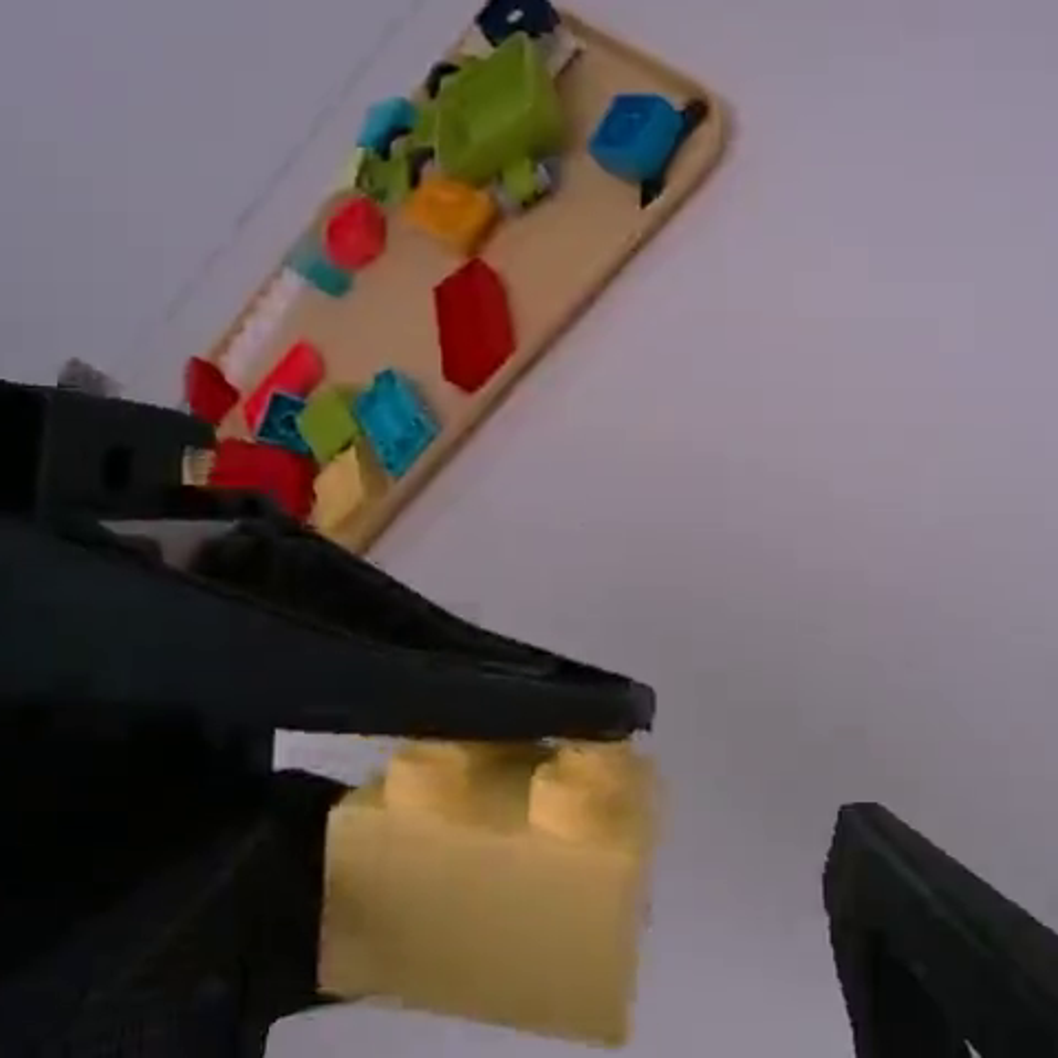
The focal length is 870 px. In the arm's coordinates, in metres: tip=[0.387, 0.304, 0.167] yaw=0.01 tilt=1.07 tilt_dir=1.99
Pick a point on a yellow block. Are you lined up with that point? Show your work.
Yellow block: at (481, 913)
Spot straight below the gripper: (560, 856)
Gap right in the image: about -0.003 m
Gap up in the image: about -0.006 m
Image right, in the arm's axes = (cos(yaw), sin(yaw)) = (cos(0.01), sin(0.01)) = (1.000, 0.010)
Image up, in the arm's axes = (-sin(yaw), cos(yaw)) = (-0.010, 1.000)
Move = gap right * image right + gap up * image up = -0.003 * (1.000, 0.010) + (-0.006) * (-0.010, 1.000) = (-0.003, -0.006) m
New position = tip + move = (0.387, 0.304) + (-0.003, -0.006) = (0.384, 0.298) m
Distance to move = sqrt((-0.003)^2 + (-0.006)^2) = 0.007 m
Lined up (within 0.02 m)? 0.007 < 0.02, so yes
